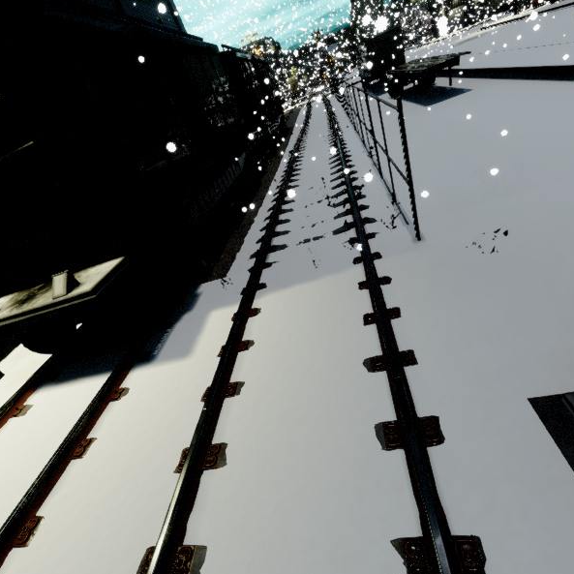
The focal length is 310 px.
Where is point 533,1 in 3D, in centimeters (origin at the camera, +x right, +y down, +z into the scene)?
(3058, -3529, 3871)

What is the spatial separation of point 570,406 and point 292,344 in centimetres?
273

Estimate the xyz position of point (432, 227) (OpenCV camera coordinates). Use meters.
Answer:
(2.44, -0.99, 5.18)

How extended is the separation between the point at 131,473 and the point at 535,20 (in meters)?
43.6

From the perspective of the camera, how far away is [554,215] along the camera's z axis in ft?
14.1

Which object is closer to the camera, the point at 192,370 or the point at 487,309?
the point at 487,309

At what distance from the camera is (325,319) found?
422 cm

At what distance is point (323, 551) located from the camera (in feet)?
7.06

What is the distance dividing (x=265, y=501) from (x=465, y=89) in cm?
2008

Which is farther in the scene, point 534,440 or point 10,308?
point 10,308

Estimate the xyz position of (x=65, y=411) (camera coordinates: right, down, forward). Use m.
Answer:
(-3.33, 1.89, 4.68)

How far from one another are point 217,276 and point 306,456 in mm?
4928

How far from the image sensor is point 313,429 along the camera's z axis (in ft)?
9.69

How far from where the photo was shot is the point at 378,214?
21.2 ft

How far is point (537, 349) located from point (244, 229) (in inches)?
296

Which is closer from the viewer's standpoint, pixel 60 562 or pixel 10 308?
pixel 60 562

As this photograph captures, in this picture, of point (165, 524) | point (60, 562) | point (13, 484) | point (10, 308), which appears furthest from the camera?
point (10, 308)

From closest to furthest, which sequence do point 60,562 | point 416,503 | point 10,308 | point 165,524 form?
1. point 416,503
2. point 165,524
3. point 60,562
4. point 10,308

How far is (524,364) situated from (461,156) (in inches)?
281

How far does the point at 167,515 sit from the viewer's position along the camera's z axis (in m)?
2.60

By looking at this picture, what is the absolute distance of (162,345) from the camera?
5.23 m

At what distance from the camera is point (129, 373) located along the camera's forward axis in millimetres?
4917

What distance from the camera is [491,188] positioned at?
6440 millimetres
